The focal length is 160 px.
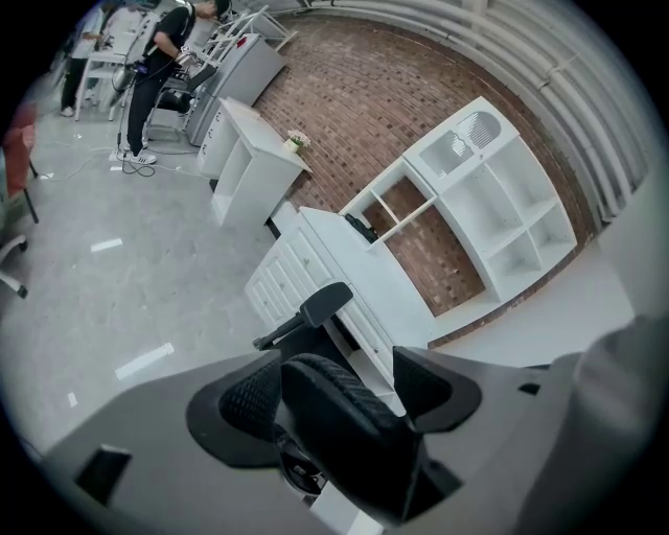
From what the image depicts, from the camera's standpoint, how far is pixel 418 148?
2.128 feet

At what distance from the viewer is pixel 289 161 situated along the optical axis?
3.283 feet

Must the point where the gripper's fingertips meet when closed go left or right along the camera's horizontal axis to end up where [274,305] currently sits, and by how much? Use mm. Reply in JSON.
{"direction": "left", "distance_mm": 370}

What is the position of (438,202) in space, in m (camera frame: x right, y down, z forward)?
(0.565, -0.377, 0.752)

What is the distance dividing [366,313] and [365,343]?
0.144m

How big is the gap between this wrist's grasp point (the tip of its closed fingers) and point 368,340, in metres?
0.598

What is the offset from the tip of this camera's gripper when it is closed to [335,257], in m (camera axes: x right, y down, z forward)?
(-0.014, -0.103, 0.523)

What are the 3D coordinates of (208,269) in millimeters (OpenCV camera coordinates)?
(-846, -5, 882)

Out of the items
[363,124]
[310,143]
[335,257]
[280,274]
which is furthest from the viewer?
[310,143]

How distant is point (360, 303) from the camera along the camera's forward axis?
625mm

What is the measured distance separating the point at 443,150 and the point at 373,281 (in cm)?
79.1

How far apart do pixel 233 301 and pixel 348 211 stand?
927 mm

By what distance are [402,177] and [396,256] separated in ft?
1.865

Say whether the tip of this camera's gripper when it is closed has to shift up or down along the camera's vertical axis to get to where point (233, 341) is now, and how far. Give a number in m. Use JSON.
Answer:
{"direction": "down", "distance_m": 0.359}

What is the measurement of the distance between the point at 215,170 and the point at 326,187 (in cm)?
125.6

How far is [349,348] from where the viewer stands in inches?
56.01

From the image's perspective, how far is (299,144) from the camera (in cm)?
113.2

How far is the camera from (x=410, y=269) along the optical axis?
1106 millimetres

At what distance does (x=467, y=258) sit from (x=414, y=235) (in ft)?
1.348

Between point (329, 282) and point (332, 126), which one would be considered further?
point (332, 126)

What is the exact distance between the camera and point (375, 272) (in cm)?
83.7

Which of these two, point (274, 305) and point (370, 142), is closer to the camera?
point (274, 305)

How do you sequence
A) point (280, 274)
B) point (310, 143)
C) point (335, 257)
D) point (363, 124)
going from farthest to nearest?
point (310, 143), point (363, 124), point (280, 274), point (335, 257)

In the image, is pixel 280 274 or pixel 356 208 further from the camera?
pixel 356 208

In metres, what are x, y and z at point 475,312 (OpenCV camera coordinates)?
(0.822, 0.256, 0.747)

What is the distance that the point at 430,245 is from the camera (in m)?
1.007

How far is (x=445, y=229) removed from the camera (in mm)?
935
